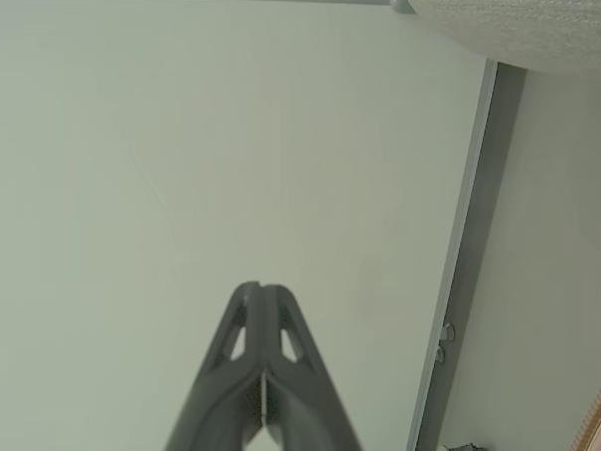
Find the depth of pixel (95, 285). Around 78.2 cm.
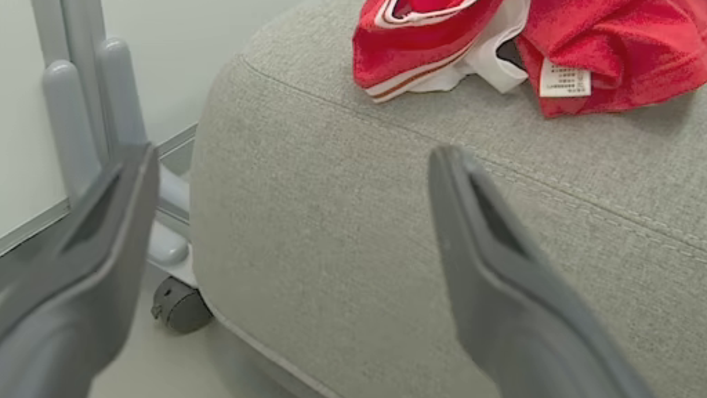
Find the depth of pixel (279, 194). Around 44.0 cm.
